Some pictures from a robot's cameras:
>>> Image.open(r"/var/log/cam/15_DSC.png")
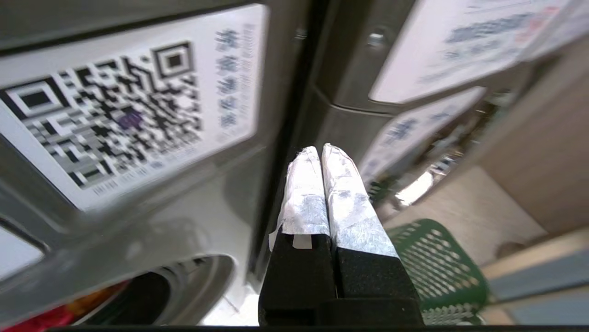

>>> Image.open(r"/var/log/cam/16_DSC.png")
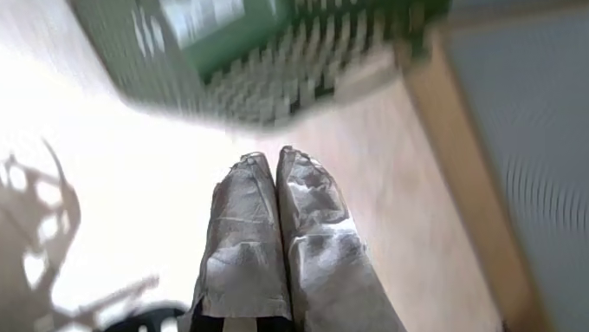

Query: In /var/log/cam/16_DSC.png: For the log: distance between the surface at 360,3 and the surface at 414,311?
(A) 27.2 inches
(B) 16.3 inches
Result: A
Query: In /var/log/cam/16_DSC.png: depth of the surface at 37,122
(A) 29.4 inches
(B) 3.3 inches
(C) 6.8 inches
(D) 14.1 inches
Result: A
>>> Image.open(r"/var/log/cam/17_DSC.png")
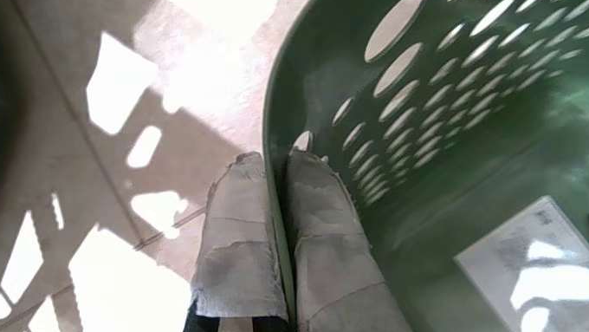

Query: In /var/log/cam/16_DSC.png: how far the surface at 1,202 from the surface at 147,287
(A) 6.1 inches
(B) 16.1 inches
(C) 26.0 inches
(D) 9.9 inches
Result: D
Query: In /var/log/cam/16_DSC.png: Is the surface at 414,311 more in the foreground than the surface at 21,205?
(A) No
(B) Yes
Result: A
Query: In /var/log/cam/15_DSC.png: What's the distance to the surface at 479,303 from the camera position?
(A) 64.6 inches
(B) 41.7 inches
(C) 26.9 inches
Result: C
